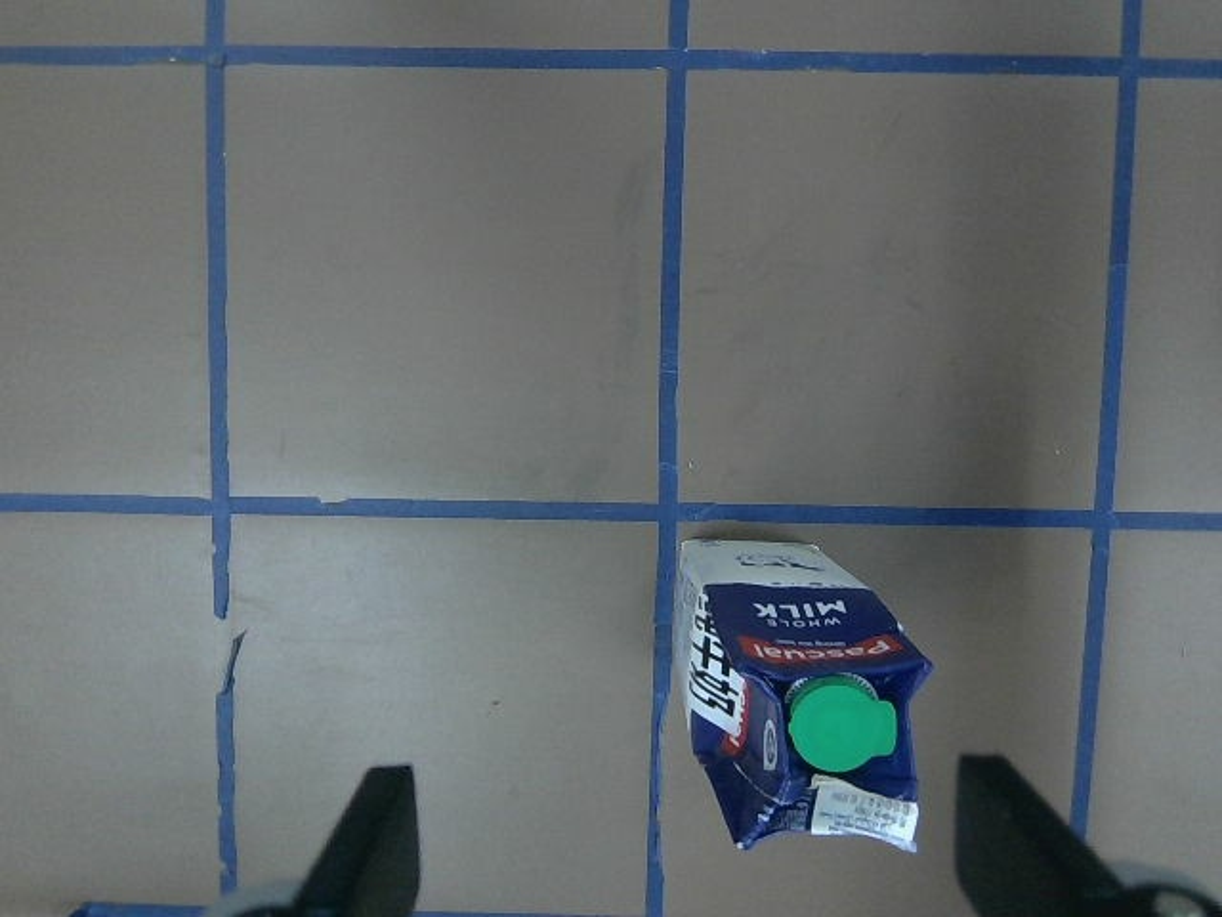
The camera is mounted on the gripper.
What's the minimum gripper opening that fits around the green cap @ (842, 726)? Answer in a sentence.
The green cap @ (842, 726) is roughly 35mm across.
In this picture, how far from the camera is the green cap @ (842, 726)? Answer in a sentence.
The green cap @ (842, 726) has a depth from the camera of 296mm.
